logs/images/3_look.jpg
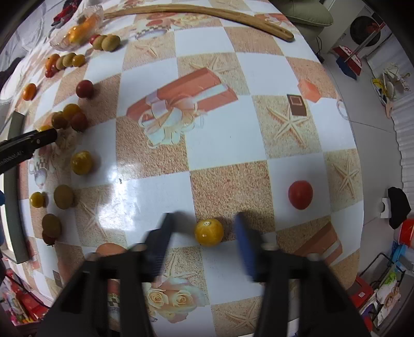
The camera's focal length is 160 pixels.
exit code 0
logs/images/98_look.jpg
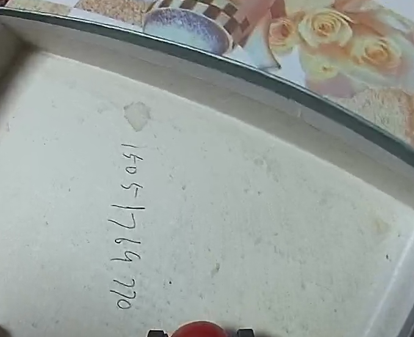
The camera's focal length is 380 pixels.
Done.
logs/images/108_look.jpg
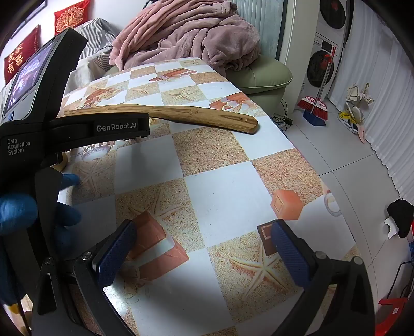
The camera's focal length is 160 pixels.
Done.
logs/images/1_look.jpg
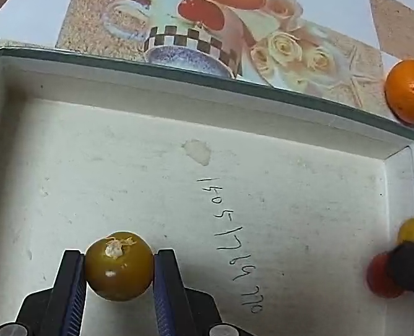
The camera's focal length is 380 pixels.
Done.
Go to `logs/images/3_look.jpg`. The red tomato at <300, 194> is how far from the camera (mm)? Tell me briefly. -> 107 millimetres.
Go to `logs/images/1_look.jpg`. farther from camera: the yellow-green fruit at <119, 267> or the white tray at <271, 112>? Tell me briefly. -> The white tray, I'd say.
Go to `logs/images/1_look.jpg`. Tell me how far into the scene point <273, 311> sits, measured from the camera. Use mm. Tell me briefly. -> 160 millimetres.
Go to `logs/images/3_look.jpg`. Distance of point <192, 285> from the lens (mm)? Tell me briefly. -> Close to 118 millimetres.
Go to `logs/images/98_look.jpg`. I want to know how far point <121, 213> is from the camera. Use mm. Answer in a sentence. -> It's about 139 millimetres away.
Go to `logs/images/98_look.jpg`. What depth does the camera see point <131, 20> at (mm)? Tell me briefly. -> Maybe 170 millimetres.
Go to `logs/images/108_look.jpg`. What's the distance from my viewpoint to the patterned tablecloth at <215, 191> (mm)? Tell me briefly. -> About 132 millimetres.
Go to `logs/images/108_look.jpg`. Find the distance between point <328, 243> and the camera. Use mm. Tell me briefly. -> Maybe 95 millimetres.
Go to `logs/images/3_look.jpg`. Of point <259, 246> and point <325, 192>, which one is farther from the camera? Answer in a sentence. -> Point <325, 192> is farther.
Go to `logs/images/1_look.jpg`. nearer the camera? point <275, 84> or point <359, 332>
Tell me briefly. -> Closer: point <359, 332>
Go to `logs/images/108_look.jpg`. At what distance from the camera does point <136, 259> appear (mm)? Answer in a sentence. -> It's 98 millimetres away.
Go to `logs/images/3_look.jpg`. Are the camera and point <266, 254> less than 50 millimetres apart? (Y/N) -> N.
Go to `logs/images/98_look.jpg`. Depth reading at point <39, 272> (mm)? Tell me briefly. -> Close to 139 millimetres.
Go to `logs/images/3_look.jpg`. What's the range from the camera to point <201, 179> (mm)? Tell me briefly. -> About 128 millimetres.
